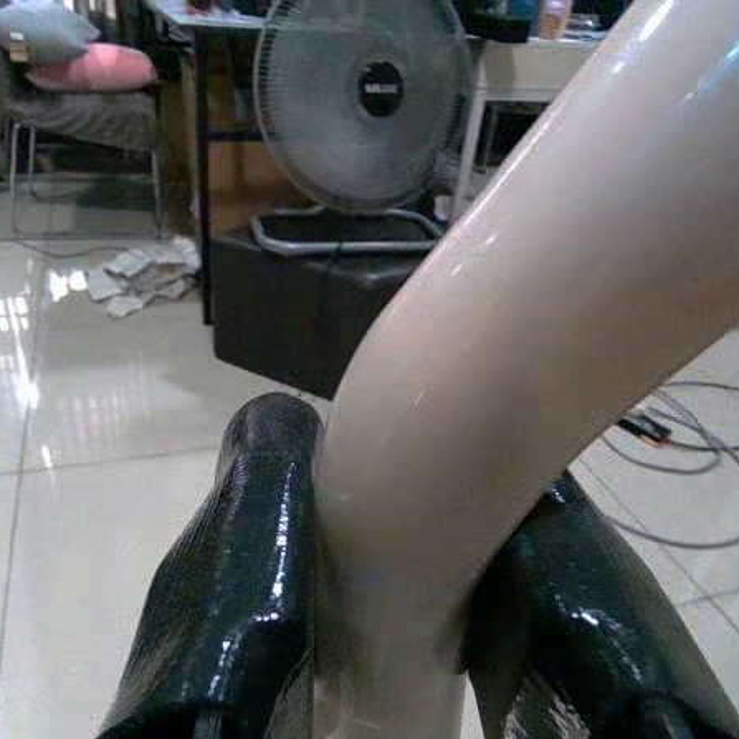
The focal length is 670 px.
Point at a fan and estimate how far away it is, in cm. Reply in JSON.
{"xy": [362, 81], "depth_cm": 116.3}
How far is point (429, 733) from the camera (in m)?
0.084
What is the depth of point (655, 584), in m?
0.062
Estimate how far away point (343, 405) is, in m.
0.068
